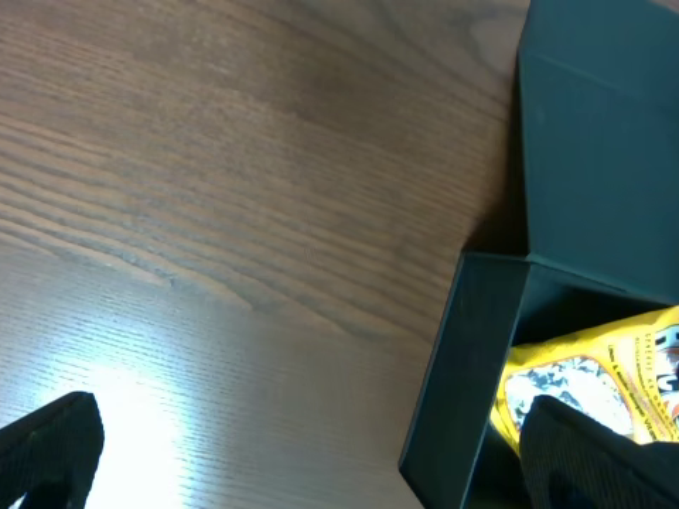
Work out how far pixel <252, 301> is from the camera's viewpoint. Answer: 0.331m.
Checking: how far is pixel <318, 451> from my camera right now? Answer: 0.352m.
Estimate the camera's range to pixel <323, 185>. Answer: 0.338m.
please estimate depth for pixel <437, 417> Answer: 0.341m.
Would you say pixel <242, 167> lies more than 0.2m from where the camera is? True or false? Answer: True.
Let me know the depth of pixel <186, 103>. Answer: 0.310m.
